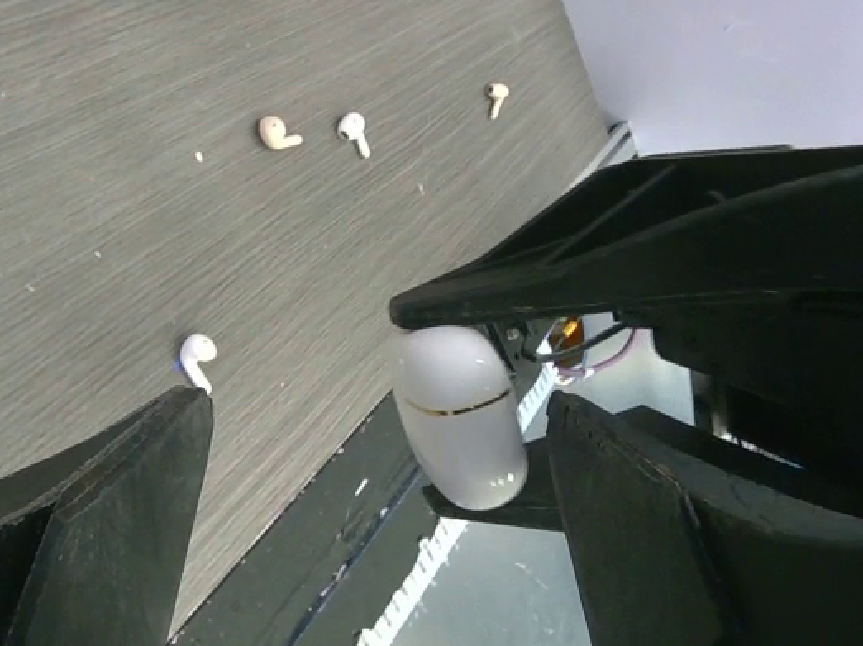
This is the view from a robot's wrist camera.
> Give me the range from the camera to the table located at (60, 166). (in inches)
Around 11.6 in.
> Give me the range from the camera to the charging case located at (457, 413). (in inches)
Around 5.5 in.
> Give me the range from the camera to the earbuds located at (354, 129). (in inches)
Around 16.8 in.
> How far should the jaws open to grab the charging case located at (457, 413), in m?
Around 0.026 m.
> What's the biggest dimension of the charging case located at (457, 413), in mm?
Around 44 mm.
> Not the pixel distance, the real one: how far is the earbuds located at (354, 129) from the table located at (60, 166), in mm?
Around 191 mm.
